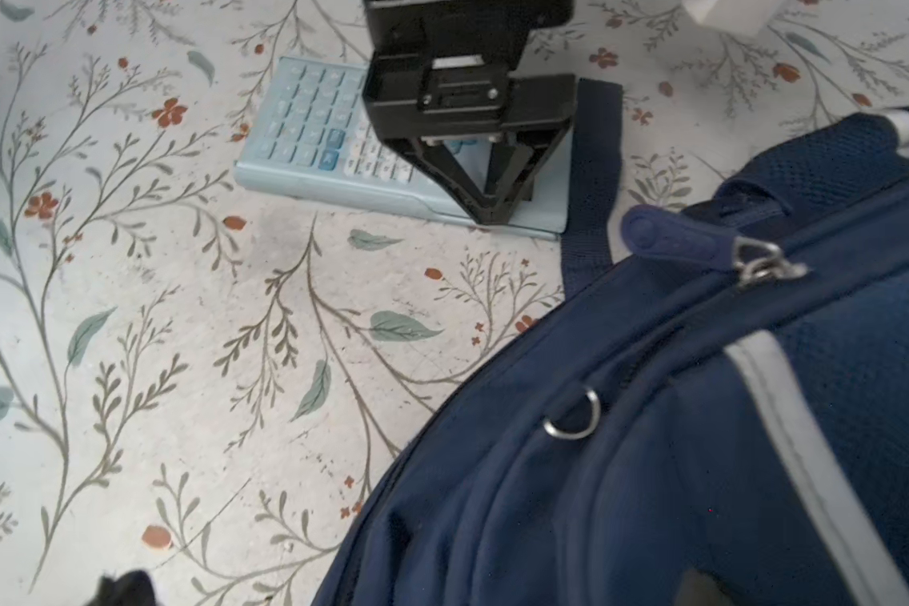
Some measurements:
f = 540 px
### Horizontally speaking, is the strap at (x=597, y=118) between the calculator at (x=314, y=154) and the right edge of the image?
yes

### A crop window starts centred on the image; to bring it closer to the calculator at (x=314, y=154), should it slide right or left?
left

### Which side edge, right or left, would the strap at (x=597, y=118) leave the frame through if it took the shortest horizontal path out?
right

